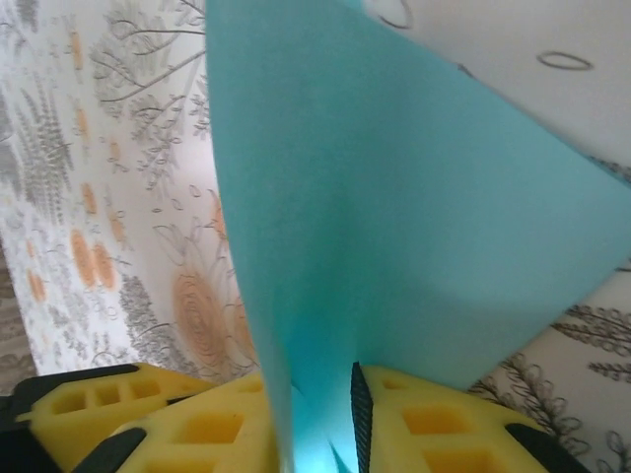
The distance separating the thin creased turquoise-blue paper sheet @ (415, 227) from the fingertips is 4 centimeters.
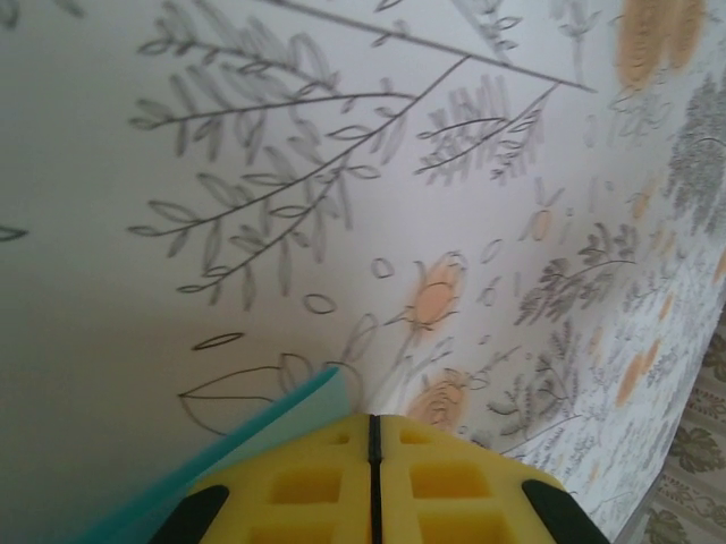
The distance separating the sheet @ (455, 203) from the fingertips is 5 centimeters.
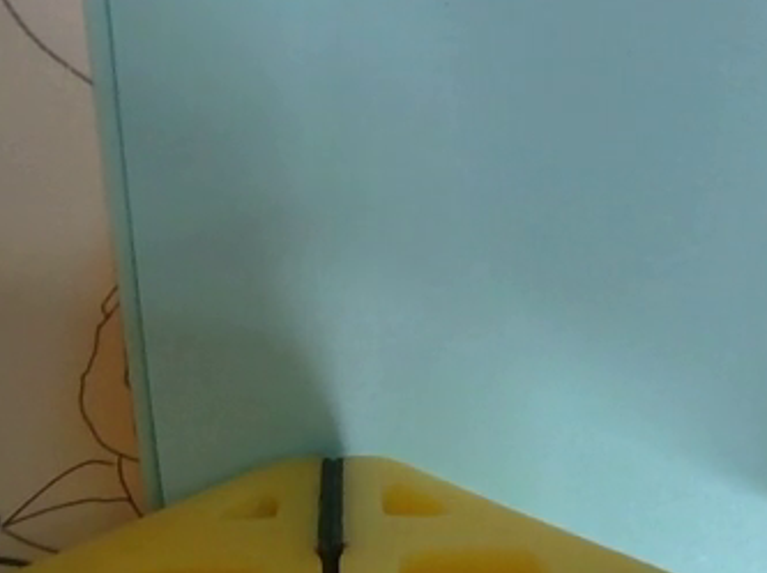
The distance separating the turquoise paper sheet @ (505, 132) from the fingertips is 4 centimeters.
